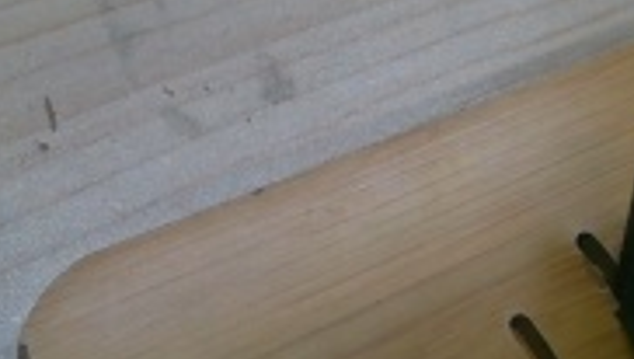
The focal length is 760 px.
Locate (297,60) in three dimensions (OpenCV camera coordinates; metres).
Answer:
(-0.003, -0.019, 0.123)

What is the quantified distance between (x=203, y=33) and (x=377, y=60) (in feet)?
0.095

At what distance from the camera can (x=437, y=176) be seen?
0.105 metres

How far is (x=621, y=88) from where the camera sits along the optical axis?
119mm

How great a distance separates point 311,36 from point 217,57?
1.7cm

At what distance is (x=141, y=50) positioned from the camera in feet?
0.382

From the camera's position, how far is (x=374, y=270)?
0.098m

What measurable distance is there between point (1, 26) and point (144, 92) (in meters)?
0.025

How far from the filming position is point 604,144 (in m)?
0.114

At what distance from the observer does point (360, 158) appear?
104 millimetres

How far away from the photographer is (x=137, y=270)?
0.297 ft

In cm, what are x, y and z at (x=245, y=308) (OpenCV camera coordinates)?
(-0.9, 1.5, 9.2)

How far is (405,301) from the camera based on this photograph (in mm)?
98

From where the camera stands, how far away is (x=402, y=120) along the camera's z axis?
0.404 feet

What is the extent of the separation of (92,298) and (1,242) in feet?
0.070

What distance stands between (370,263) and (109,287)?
33mm

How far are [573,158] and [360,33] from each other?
39 millimetres

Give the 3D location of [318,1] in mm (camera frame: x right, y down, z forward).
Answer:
(0, -30, 129)
